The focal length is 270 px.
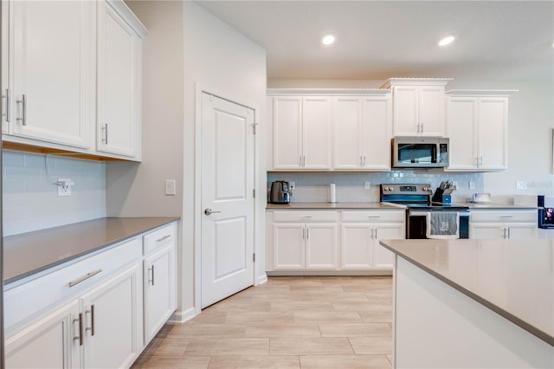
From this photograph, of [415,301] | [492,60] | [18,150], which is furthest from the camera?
[492,60]

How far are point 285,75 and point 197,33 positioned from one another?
172 centimetres

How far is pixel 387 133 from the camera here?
3678 mm

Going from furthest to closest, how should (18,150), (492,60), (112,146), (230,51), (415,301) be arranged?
(492,60)
(230,51)
(112,146)
(18,150)
(415,301)

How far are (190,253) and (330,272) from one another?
184 cm

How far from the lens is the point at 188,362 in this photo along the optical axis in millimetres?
1827

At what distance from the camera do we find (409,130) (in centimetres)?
366

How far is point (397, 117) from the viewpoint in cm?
365

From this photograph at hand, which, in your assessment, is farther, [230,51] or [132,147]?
[230,51]

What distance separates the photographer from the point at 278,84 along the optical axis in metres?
4.08

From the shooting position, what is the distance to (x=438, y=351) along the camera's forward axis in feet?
3.33

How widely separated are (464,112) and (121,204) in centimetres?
424

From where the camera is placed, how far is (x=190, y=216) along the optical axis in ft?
7.89

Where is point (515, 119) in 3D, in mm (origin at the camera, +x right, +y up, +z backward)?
(3586, 983, -4125)

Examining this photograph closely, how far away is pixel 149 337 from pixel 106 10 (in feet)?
7.13

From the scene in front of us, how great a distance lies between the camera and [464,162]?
146 inches

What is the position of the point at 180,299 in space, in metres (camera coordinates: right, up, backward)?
(-0.82, -0.98, -2.34)

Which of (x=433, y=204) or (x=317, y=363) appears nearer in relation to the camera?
(x=317, y=363)

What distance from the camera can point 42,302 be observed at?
101cm

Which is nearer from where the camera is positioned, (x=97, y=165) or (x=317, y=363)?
(x=317, y=363)

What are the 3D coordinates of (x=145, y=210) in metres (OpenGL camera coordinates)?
(-1.12, -0.22, -2.34)

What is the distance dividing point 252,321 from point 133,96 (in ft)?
6.90

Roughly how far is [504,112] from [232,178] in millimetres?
3759
